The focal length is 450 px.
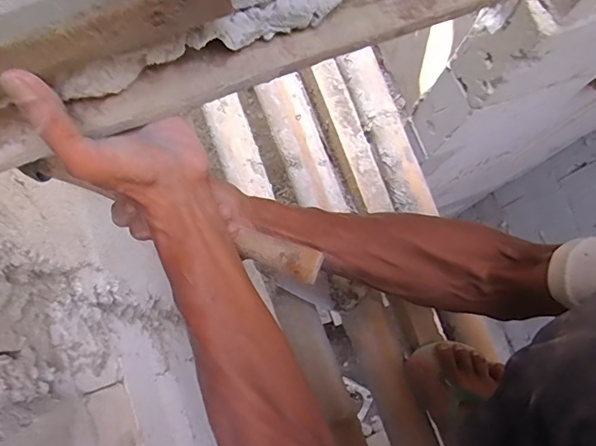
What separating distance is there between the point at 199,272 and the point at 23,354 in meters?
0.339

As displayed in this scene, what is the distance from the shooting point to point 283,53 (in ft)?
1.175

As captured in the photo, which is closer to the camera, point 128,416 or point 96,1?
point 96,1

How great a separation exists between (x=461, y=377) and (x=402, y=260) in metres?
0.252

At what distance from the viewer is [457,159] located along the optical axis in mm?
1095

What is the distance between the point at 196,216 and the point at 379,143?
0.384m

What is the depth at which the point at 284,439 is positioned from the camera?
30.7 centimetres

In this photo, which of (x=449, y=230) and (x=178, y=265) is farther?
(x=449, y=230)

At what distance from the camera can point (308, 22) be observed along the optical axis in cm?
34.7

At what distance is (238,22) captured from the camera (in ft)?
1.076

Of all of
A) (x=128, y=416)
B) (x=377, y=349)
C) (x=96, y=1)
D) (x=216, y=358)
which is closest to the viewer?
(x=96, y=1)

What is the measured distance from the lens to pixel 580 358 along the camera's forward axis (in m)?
0.228

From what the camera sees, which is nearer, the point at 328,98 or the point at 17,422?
the point at 17,422

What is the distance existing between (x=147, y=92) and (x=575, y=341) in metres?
0.324

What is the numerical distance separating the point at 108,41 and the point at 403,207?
1.515 ft

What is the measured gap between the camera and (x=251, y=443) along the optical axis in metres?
0.299

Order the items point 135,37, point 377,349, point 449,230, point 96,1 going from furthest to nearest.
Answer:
point 377,349, point 449,230, point 135,37, point 96,1

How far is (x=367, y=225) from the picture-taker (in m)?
0.425

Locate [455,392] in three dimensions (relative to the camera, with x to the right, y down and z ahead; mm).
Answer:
(194, 211, 562)

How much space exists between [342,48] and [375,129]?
0.290 meters

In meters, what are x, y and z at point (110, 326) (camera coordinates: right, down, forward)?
(-0.356, 0.196, 0.826)

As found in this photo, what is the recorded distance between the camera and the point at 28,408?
478 mm

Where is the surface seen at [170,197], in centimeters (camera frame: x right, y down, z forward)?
(-9.5, -1.9, 32.6)
